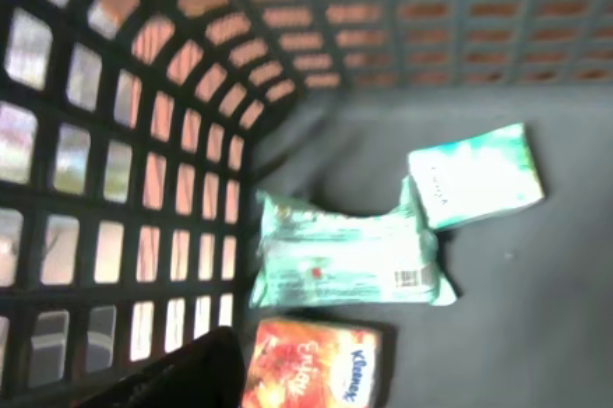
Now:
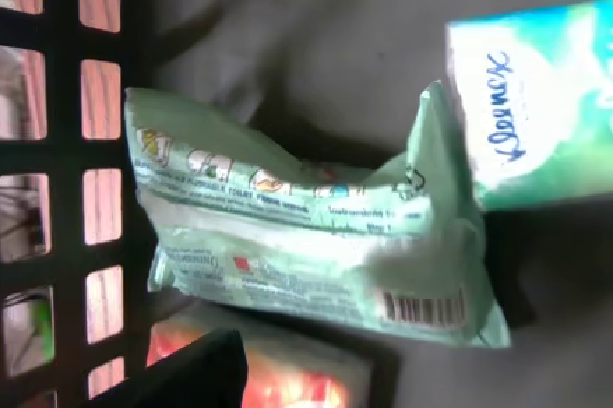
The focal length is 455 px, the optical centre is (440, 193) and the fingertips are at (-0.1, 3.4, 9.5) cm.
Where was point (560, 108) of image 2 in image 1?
[461, 180]
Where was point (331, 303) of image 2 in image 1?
[365, 286]
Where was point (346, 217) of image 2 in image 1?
[378, 231]
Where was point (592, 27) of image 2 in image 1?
[469, 148]
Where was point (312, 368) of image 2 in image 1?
[354, 328]
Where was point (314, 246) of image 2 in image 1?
[361, 250]
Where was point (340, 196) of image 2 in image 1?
[376, 220]
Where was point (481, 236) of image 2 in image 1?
[434, 240]
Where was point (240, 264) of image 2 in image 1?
[315, 273]
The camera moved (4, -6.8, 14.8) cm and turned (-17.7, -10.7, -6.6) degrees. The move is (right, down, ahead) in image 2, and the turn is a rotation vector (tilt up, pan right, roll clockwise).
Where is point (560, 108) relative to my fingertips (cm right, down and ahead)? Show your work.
Same point in image 1: (461, 180)
Lens distortion: small
Without the rotation = (461, 180) rotated by (17.7, 10.7, 6.6) degrees = (562, 39)
Shift in y = 39 - 108 = -69 px
Pixels from centre = 39 - 193 = -154 px
Depth = (focal length * move down - pixels from centre * move ahead) / shift = (455 * (-6.8) - (-154) * 14.8) / (-69) = (-3094 - (-2279.2)) / (-69) = -814.8 / (-69) = 11.8 cm
Right of the camera = (x - centre x) * depth / focal length = (560 - 440) * 11.8 / 455 = 3.1 cm
Down from the camera = (y - centre y) * depth / focal length = (108 - 193) * 11.8 / 455 = -2.2 cm
Offset = (right, down, depth) - fingertips = (3.1, -2.2, 11.8) - (-0.1, 3.4, 9.5) = (3.2, -5.6, 2.3) cm
Would the fingertips close on that exact spot? no
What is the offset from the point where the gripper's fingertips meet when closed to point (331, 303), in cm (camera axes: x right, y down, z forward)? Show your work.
Same point in image 1: (365, 286)
Lens distortion: small
Without the rotation = (365, 286) rotated by (17.7, 10.7, 6.6) degrees = (450, 139)
Shift in y = 139 - 303 = -164 px
Pixels from centre = 139 - 193 = -54 px
Depth = (focal length * move down - pixels from centre * move ahead) / shift = (455 * (-6.8) - (-54) * 14.8) / (-164) = (-3094 - (-799.2)) / (-164) = -2294.8 / (-164) = 14.0 cm
Right of the camera = (x - centre x) * depth / focal length = (331 - 440) * 14.0 / 455 = -3.4 cm
Down from the camera = (y - centre y) * depth / focal length = (303 - 193) * 14.0 / 455 = 3.4 cm
Offset = (right, down, depth) - fingertips = (-3.4, 3.4, 14.0) - (-0.1, 3.4, 9.5) = (-3.3, 0.0, 4.5) cm
Would the fingertips close on that exact spot? no
